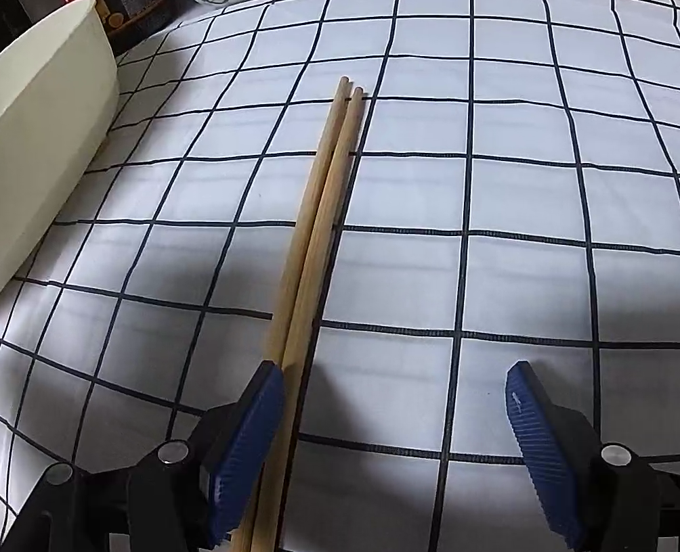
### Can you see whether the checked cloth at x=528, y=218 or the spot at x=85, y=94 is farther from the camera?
Farther: the spot at x=85, y=94

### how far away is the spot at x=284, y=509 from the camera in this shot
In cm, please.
Estimated at 11.2 cm.

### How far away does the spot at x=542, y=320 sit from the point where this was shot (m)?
It's 0.123 m away.

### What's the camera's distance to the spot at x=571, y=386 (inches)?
Maybe 4.4 in.

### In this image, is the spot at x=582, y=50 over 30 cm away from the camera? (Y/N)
N

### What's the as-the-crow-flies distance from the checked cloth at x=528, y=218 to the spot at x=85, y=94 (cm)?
About 24.2 cm.

